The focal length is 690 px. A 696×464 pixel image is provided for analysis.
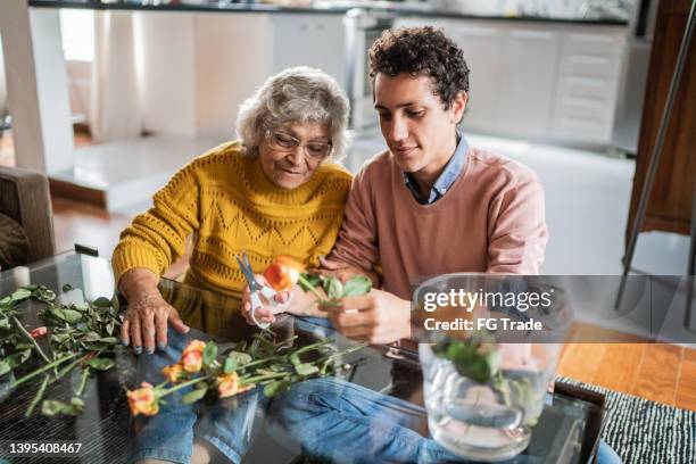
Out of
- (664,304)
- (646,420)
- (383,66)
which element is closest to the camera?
(383,66)

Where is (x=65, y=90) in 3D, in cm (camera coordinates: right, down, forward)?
(-149, -74, 362)

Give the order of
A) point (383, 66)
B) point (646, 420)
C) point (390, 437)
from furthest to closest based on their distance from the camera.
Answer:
point (646, 420) > point (383, 66) > point (390, 437)

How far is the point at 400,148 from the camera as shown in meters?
1.38

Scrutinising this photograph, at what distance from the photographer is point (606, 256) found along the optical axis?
3115 millimetres

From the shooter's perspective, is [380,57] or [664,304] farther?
[664,304]

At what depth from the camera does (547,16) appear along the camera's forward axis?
5.44 m

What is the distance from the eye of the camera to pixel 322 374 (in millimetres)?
1204

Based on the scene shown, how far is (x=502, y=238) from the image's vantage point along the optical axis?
1.39m

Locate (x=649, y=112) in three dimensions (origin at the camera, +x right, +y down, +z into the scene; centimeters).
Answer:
(120, -48, 273)

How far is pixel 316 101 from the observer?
1491mm

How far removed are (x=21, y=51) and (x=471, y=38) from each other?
335 centimetres

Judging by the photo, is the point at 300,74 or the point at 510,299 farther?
the point at 300,74

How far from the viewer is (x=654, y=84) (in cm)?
270

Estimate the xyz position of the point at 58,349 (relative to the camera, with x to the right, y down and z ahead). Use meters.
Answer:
(-0.53, 0.21, 1.25)

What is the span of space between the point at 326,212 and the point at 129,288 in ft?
1.59

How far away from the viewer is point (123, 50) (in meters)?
4.75

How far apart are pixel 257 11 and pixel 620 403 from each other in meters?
3.28

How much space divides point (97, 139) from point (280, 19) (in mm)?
1591

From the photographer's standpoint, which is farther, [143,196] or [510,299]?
[143,196]

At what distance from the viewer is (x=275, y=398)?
44.9 inches

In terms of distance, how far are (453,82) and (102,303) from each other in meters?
0.84

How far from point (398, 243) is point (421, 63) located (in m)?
0.42
